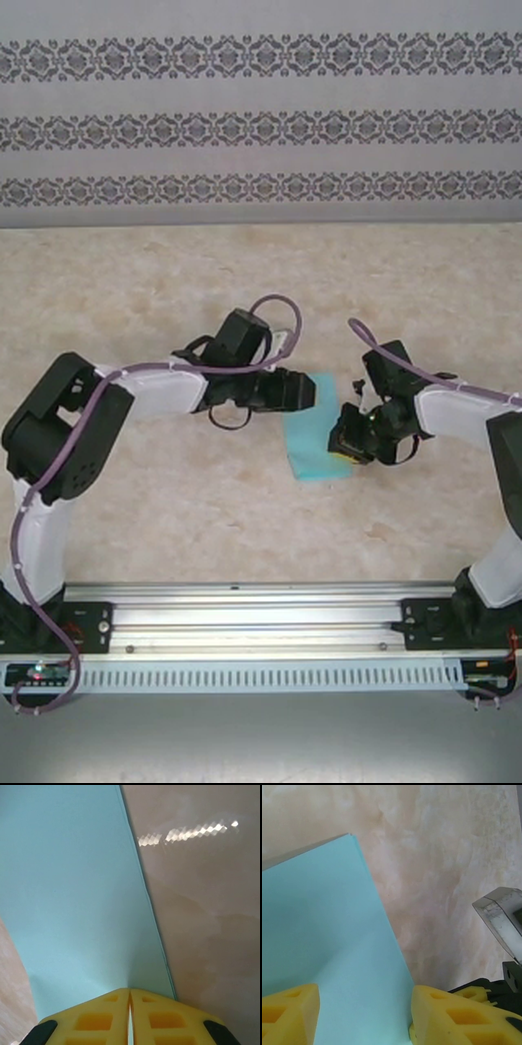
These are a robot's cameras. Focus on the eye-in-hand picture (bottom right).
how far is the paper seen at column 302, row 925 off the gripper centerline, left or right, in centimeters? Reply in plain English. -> Taken left-right from the claw, the paper seen at column 302, row 925 is located 3.1 cm left.
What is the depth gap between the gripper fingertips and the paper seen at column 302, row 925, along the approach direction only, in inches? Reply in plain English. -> The fingertips would draw even with the paper seen at column 302, row 925 after a forward move of 0.9 in.
